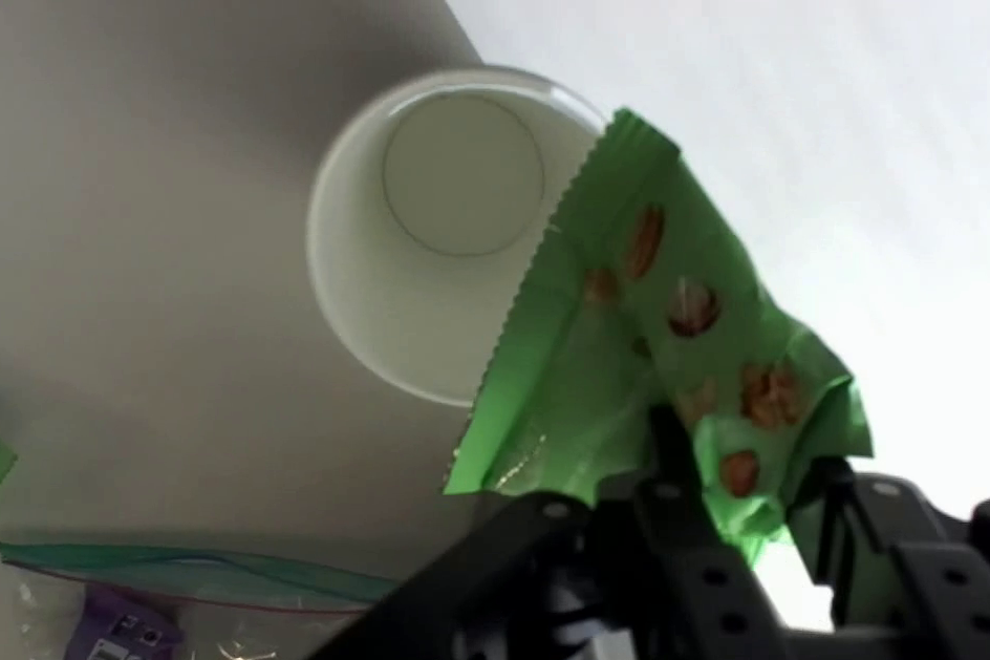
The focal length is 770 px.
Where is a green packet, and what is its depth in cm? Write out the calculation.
Pixel: (589, 374)
Opposite edges: (516, 294), (870, 433)
Span in pixels = sqrt((870 - 516)^2 + (433 - 294)^2) = 380 px
Physical span ≈ 7.8 cm
Depth = focal length * physical span / span in pixels = 770 * 7.8 / 380 = 15.8 cm
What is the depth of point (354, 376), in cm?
33.3
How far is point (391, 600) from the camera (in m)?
0.099
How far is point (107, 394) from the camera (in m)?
0.314
